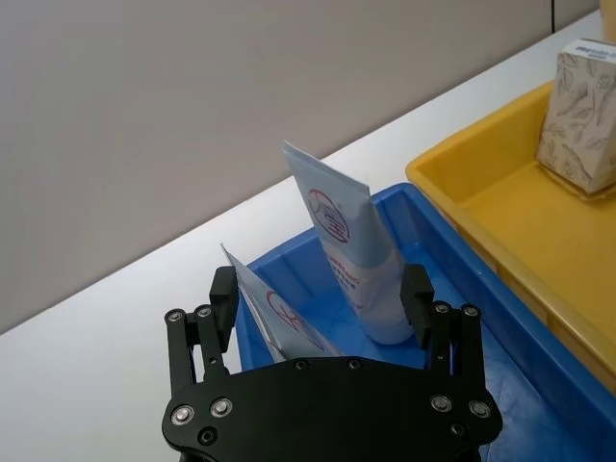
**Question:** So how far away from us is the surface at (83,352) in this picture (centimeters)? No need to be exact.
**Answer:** Its depth is about 43 cm.

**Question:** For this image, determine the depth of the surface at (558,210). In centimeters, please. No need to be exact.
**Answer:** I'd estimate 33 cm.

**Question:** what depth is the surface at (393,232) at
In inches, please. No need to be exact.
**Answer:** It's 14 in away.

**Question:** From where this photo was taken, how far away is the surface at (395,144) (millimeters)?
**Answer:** That's 477 mm.

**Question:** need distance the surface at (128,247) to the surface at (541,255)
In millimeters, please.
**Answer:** Somewhere around 490 mm.

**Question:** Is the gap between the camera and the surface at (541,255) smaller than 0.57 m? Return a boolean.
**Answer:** true

